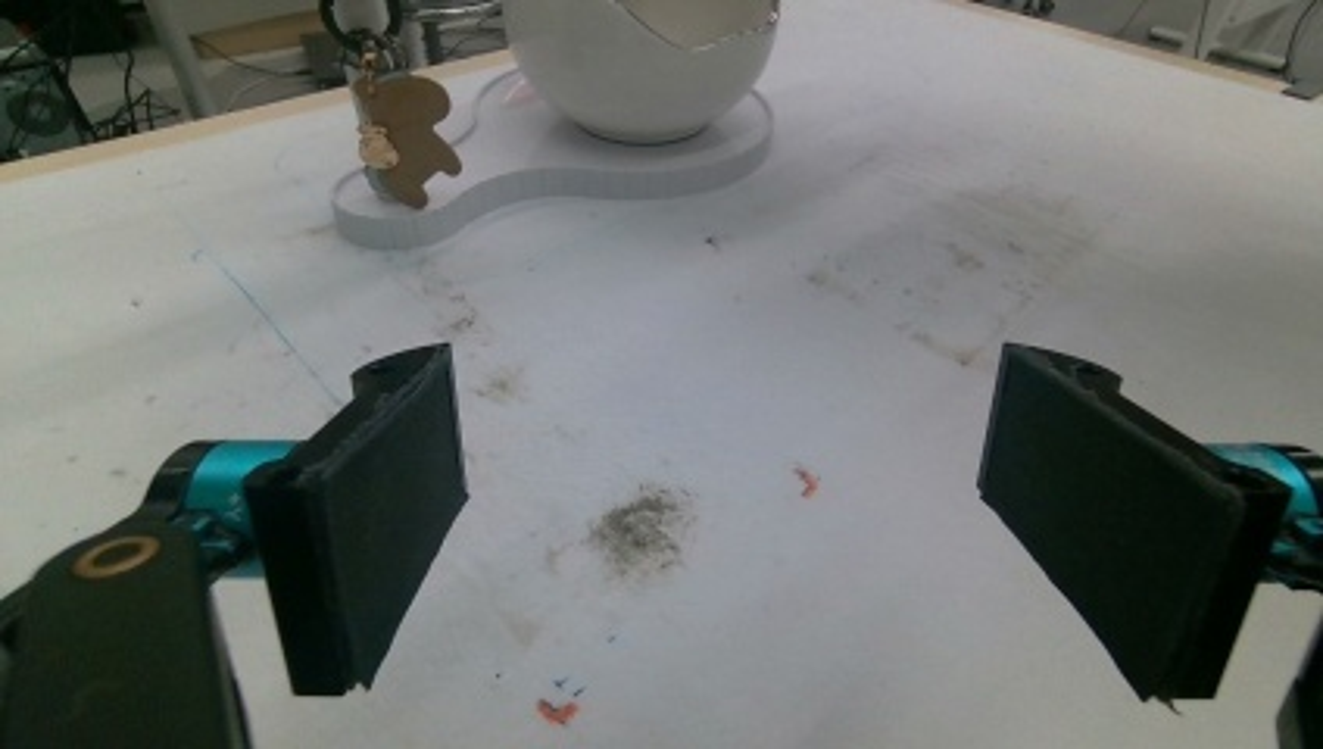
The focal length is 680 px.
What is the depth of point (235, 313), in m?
0.256
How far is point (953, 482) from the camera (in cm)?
21.5
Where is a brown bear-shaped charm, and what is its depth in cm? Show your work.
Position in the image: (407, 101)
Edges: (397, 76), (421, 208)
Span in pixels = √((421 - 397)² + (208 - 76)²) = 134 px
Physical span ≈ 5.4 cm
Depth = focal length × physical span / span in pixels = 680 × 5.4 / 134 = 27.4 cm
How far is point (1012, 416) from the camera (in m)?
0.096
